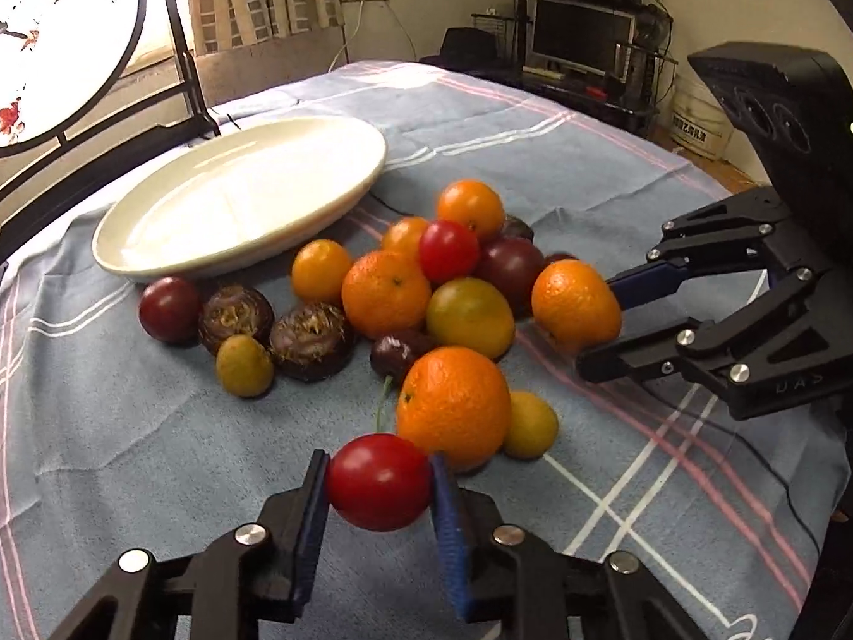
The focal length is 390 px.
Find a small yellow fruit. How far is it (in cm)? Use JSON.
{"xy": [532, 431], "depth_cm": 13.6}
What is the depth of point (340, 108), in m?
0.454
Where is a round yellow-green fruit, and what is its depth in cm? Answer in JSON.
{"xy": [469, 314], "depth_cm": 16.2}
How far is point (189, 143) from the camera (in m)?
0.425
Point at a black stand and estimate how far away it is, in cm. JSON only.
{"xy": [188, 129], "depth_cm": 37.6}
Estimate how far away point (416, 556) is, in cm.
12.7
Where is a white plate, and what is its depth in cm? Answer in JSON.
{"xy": [262, 188], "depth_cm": 30.2}
